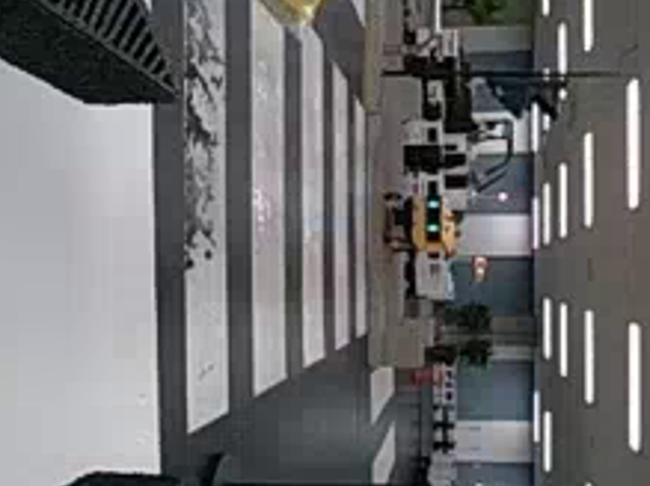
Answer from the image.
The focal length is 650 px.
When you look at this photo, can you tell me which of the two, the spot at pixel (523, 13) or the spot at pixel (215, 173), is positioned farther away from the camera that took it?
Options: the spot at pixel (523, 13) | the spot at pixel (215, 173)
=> the spot at pixel (523, 13)
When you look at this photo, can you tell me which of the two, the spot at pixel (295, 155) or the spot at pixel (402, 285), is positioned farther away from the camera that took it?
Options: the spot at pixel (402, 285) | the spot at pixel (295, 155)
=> the spot at pixel (402, 285)
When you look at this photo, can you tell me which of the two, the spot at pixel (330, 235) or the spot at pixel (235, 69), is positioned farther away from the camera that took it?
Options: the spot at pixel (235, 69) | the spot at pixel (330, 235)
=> the spot at pixel (330, 235)
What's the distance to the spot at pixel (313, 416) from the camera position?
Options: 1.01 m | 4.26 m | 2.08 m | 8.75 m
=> 4.26 m
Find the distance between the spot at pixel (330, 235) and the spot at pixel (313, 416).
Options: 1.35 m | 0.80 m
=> 1.35 m
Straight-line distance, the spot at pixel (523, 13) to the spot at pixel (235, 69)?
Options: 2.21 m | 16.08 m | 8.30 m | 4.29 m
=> 8.30 m
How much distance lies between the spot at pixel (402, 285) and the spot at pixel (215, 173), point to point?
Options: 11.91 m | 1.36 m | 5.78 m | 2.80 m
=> 5.78 m
